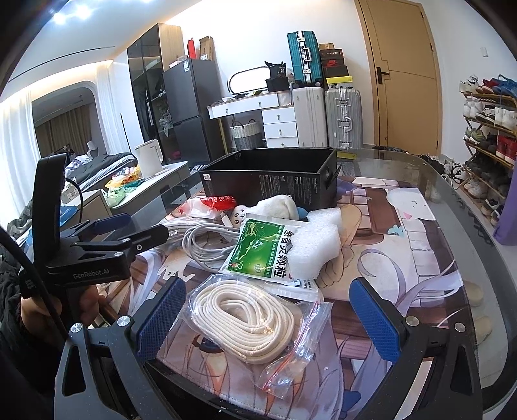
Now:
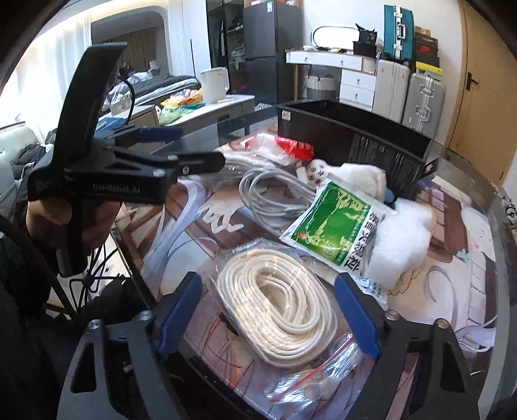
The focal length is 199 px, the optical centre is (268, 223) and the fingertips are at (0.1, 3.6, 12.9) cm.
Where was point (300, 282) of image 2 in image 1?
[252, 296]
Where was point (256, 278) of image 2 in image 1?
[219, 304]
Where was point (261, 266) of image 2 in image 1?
[219, 294]
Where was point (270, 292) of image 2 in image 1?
[232, 310]
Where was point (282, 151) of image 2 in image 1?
[208, 208]
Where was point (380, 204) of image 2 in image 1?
[293, 221]
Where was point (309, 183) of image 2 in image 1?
[233, 226]
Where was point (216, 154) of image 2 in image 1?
[158, 227]
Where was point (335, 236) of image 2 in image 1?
[260, 257]
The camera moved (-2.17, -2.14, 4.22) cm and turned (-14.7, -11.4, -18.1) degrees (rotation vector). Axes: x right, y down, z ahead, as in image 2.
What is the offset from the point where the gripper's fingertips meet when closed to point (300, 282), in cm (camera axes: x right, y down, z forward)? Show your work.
In image 1: (252, 296)
Lens distortion: small
Without the rotation = (252, 296) rotated by (14.7, 11.4, 18.1) degrees = (278, 240)
Disparity in y = 240 - 282 = -42 px
Pixels from centre = 240 - 223 = 17 px
Depth = (focal length * move down - pixels from centre * move ahead) / disparity = (199 * (-2.14) - 17 * 4.22) / (-42) = (-425.86 - 71.74) / (-42) = -497.6 / (-42) = 11.8 cm
Right of the camera = (x - centre x) * depth / focal length = (300 - 268) * 11.8 / 199 = 1.9 cm
Down from the camera = (y - centre y) * depth / focal length = (282 - 223) * 11.8 / 199 = 3.5 cm
From the fingertips = (right, down, depth) - fingertips = (1.9, 3.5, 11.8) - (0.1, 3.6, 12.9) = (1.8, -0.1, -1.1) cm
If I closed now, would that point be between the fingertips? yes
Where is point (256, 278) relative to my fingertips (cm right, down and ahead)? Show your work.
In image 1: (219, 304)
Lens distortion: too large to triangulate
Depth ≈ 12.0 cm
Right of the camera = (x - centre x) * depth / focal length = (256 - 268) * 12.0 / 199 = -0.7 cm
Down from the camera = (y - centre y) * depth / focal length = (278 - 223) * 12.0 / 199 = 3.3 cm
From the fingertips = (right, down, depth) - fingertips = (-0.7, 3.3, 12.0) - (0.1, 3.6, 12.9) = (-0.8, -0.3, -0.9) cm
If I closed now, would that point be between the fingertips? yes
